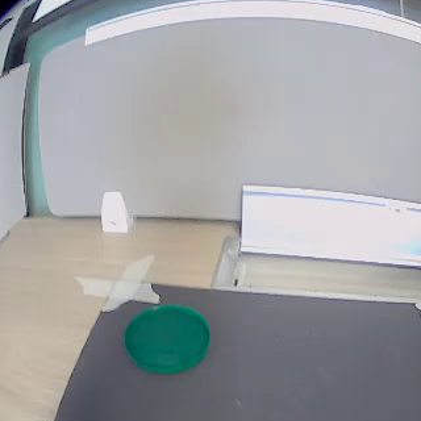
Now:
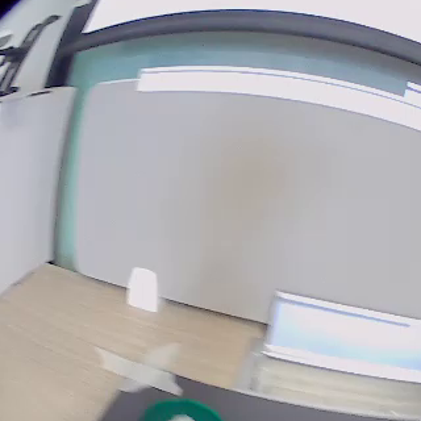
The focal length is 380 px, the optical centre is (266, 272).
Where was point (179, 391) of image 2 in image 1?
[159, 299]
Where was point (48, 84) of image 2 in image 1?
[5, 69]
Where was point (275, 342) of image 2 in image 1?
[250, 238]
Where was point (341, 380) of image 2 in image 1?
[323, 268]
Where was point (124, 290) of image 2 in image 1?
[97, 219]
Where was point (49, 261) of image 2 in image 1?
[25, 215]
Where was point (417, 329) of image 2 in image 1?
[392, 208]
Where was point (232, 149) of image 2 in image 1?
[182, 66]
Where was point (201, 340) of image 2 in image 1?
[177, 247]
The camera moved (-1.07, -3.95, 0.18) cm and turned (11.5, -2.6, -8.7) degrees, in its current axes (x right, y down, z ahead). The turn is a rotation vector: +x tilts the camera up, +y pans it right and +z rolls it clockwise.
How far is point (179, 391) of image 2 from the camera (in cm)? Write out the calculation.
Same point in image 1: (159, 299)
Lens distortion: too large to triangulate
Depth ≈ 38.3 cm
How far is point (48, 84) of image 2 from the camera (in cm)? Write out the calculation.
Same point in image 1: (5, 69)
Lens distortion: too large to triangulate
Depth ≈ 43.0 cm
